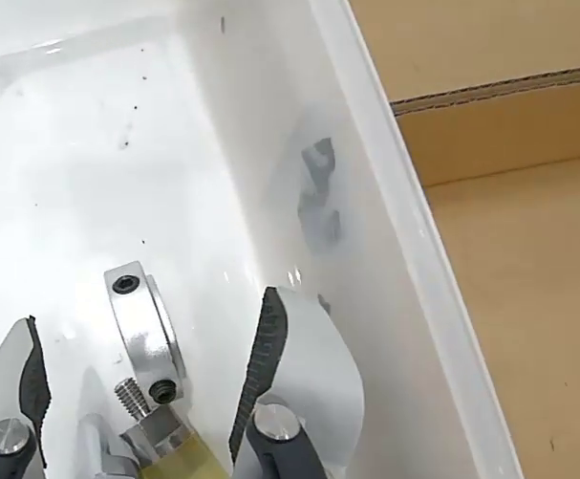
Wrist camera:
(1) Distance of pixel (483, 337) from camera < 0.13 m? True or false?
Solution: false
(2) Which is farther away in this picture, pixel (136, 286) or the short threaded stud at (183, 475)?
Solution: pixel (136, 286)
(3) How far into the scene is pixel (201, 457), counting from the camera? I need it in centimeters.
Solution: 15.1 cm
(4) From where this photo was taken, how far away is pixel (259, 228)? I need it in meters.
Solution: 0.193 m
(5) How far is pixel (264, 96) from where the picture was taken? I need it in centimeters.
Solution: 17.0 cm
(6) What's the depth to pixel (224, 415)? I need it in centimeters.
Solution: 16.9 cm
